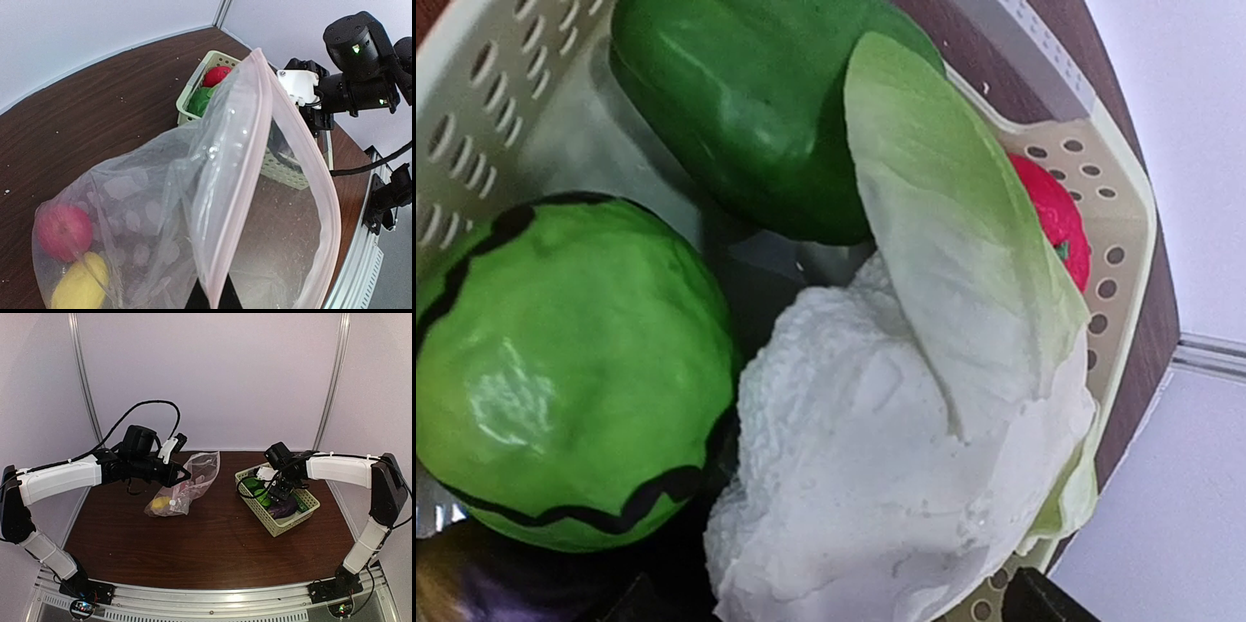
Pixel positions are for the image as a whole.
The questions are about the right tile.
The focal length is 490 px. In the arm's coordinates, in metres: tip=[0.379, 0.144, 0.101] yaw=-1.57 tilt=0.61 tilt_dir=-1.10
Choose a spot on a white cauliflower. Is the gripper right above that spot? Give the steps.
White cauliflower: pixel (918, 475)
Going straight down, the gripper lands at: (832, 603)
Error right in the image ≈ 0.013 m
Error up in the image ≈ 0.031 m
Image right, in the arm's axes = (cos(yaw), sin(yaw)) = (cos(-1.57), sin(-1.57)) = (0.001, -1.000)
Image up, in the arm's axes = (-sin(yaw), cos(yaw)) = (1.000, 0.001)
Move = error right · image right + error up · image up = 0.013 · (0.001, -1.000) + 0.031 · (1.000, 0.001) = (0.031, -0.013) m
New position = tip + move = (0.379, 0.144) + (0.031, -0.013) = (0.410, 0.131) m
Length of the move = √(0.031² + (-0.013)²) = 0.034 m
Lined up (within 0.02 m)? 0.034 ≥ 0.02, so no
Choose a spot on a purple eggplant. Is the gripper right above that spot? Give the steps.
Purple eggplant: pixel (458, 605)
Going straight down, the gripper lands at: (832, 603)
Error right in the image ≈ -0.083 m
Error up in the image ≈ -0.006 m
Image right, in the arm's axes = (cos(yaw), sin(yaw)) = (cos(-1.57), sin(-1.57)) = (0.001, -1.000)
Image up, in the arm's axes = (-sin(yaw), cos(yaw)) = (1.000, 0.001)
Move = error right · image right + error up · image up = -0.083 · (0.001, -1.000) + (-0.006) · (1.000, 0.001) = (-0.006, 0.083) m
New position = tip + move = (0.379, 0.144) + (-0.006, 0.083) = (0.373, 0.227) m
Length of the move = √((-0.006)² + 0.083²) = 0.083 m
Lined up (within 0.02 m)? 0.083 ≥ 0.02, so no
